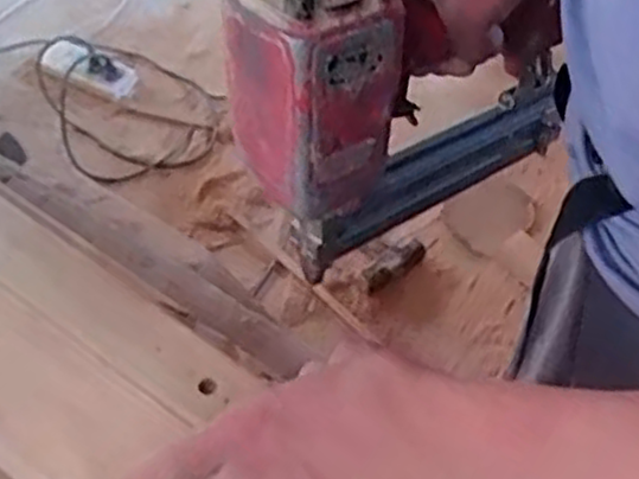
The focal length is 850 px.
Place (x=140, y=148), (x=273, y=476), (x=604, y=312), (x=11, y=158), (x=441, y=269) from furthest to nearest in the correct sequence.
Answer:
(x=140, y=148)
(x=441, y=269)
(x=11, y=158)
(x=604, y=312)
(x=273, y=476)

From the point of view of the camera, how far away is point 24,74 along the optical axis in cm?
172.7

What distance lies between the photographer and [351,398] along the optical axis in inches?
14.65

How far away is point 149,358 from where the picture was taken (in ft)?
1.649

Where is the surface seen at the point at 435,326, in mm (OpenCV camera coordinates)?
(200, 146, 1448)

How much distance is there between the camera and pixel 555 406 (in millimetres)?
314

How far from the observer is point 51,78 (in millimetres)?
1677

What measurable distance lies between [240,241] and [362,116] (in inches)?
42.45

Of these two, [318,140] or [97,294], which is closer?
[318,140]

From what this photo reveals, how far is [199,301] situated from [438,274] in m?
0.890

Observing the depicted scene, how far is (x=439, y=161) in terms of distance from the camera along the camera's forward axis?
1.951ft

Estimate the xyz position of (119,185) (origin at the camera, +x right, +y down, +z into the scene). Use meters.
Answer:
(-0.349, -0.101, 1.607)

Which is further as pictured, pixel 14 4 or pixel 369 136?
pixel 14 4

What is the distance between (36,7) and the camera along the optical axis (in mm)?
1861

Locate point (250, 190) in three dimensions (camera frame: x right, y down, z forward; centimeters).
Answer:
(-11.8, -9.2, 159.0)

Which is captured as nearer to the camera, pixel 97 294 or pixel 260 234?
pixel 97 294

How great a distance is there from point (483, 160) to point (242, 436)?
30.8cm

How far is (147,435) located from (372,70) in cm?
21.6

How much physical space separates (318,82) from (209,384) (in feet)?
0.567

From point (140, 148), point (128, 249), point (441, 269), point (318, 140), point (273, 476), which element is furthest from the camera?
point (140, 148)

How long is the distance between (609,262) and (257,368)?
0.220 m

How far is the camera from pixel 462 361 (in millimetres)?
1407

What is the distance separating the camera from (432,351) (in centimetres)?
142.4
